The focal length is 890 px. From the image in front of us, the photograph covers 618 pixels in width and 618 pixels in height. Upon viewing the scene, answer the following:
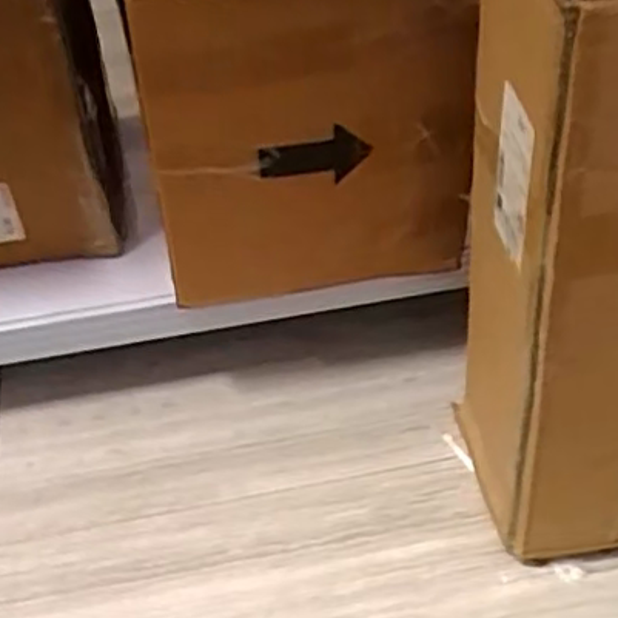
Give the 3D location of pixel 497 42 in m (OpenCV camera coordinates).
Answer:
(0.151, -0.214, 0.725)

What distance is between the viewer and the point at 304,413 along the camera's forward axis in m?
1.005

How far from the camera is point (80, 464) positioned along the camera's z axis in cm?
96.3

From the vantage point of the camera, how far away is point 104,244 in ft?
3.232

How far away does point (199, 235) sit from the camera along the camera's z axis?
868 mm

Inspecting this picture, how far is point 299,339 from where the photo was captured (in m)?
1.079

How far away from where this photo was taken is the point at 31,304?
3.209 ft

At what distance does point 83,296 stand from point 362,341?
1.072 ft

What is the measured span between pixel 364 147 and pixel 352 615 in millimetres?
431

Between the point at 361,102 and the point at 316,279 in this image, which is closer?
the point at 361,102

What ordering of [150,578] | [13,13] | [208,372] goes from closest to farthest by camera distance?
1. [13,13]
2. [150,578]
3. [208,372]

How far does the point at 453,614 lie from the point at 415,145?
0.440 meters

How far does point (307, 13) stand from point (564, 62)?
0.281 m

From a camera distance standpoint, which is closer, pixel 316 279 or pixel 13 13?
pixel 13 13

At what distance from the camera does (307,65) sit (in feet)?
2.521

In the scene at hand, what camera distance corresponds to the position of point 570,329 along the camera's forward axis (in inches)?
26.24

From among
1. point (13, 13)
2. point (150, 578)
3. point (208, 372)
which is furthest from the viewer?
point (208, 372)

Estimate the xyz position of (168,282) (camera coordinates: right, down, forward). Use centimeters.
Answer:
(-15.1, -2.8, 97.5)

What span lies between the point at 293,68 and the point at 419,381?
0.415 m

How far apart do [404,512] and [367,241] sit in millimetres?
278

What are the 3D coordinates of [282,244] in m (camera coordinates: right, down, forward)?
(-0.025, -0.063, 0.885)

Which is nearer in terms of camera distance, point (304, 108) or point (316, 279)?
point (304, 108)

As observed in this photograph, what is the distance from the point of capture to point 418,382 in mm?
1029
